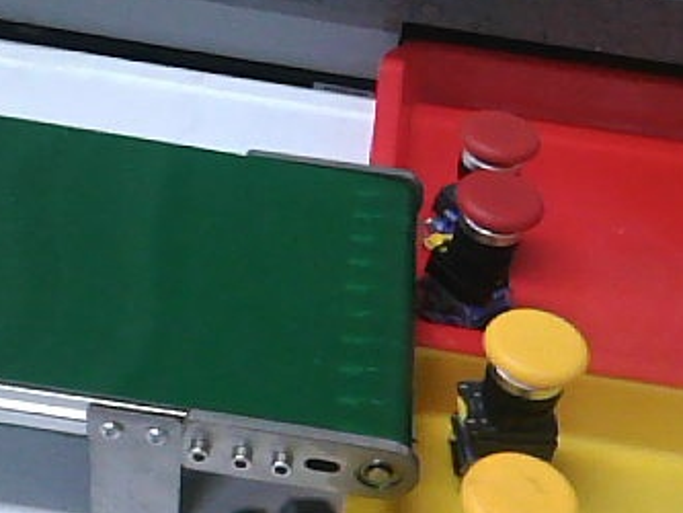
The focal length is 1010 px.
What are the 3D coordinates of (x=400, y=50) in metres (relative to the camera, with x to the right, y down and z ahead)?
(0.034, -0.121, 0.604)

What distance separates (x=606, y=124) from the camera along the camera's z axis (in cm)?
62.2

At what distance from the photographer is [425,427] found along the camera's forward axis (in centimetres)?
43.1

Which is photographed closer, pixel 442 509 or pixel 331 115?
pixel 442 509

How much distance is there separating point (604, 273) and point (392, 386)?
0.677ft

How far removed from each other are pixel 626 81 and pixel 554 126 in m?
0.047

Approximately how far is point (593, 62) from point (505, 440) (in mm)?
300

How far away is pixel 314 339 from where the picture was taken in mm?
369

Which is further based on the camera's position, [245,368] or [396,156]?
[396,156]

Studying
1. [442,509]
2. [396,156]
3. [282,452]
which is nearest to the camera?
[282,452]

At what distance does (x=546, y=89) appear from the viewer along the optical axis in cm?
61.3

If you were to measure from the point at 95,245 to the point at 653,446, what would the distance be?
0.249 m

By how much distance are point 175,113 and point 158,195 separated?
0.595 ft

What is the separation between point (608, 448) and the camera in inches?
17.20

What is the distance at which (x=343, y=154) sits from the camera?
0.580 meters

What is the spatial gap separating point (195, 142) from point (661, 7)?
0.262m

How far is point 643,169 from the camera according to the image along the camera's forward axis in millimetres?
602

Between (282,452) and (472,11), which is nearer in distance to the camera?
(282,452)

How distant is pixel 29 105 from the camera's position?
57.5 cm

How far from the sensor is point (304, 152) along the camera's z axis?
1.893 feet

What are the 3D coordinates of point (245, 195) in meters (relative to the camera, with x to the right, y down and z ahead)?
(-0.041, -0.026, 0.426)

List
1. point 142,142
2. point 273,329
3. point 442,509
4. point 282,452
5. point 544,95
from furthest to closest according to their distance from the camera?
1. point 544,95
2. point 142,142
3. point 442,509
4. point 273,329
5. point 282,452

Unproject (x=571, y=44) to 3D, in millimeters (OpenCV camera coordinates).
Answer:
(128, -118, 585)
